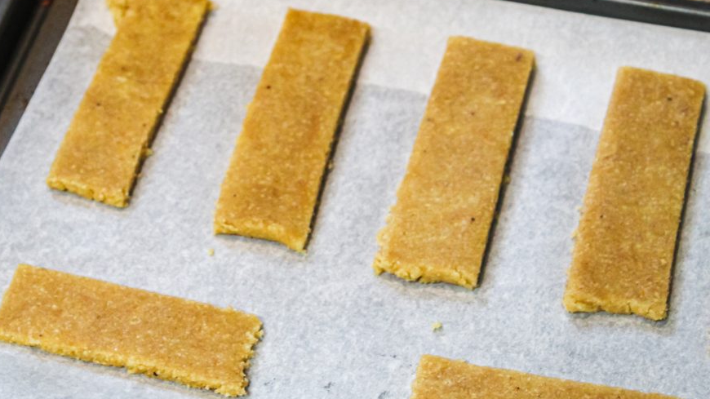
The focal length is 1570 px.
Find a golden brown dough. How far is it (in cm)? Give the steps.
Location: (128, 329)
Opposite edges: (3, 302), (251, 354)
Span in pixels = sqrt((251 - 3)^2 + (354 - 302)^2) = 253 px
True span ≈ 10.0 cm
Distance from the camera = focal length * true span / span in pixels = 1570 * 10.0 / 253 = 62.1 cm
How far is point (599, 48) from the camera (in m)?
0.69
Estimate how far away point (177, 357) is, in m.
0.61
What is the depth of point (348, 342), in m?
0.62
